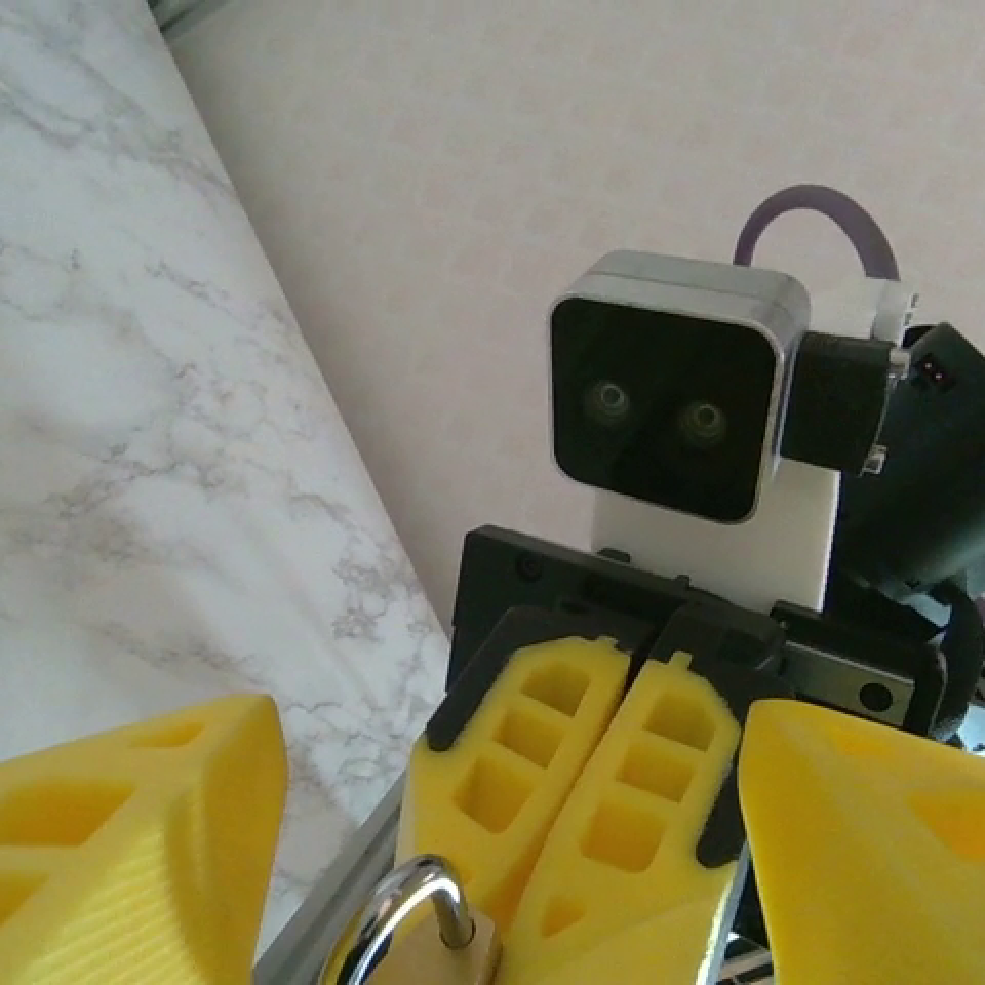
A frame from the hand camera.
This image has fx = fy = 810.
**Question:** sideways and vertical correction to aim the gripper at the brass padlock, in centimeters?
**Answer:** Left: 0.7 cm and down: 2.4 cm

